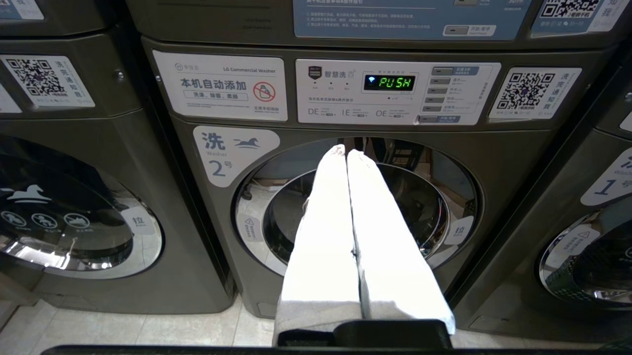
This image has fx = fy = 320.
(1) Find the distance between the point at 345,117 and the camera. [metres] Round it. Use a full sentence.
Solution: From the viewpoint of this photo, the point at 345,117 is 0.50 metres away.
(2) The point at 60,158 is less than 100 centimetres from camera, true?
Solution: Yes.
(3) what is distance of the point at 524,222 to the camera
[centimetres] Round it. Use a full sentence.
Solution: The camera sees the point at 524,222 at a depth of 71 centimetres.
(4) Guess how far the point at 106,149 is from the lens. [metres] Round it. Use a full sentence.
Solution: The point at 106,149 is at a depth of 0.59 metres.
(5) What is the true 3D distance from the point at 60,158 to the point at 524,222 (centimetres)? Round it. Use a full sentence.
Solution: The straight-line distance between the point at 60,158 and the point at 524,222 is 95 centimetres.
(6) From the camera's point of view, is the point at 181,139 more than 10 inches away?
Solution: Yes.
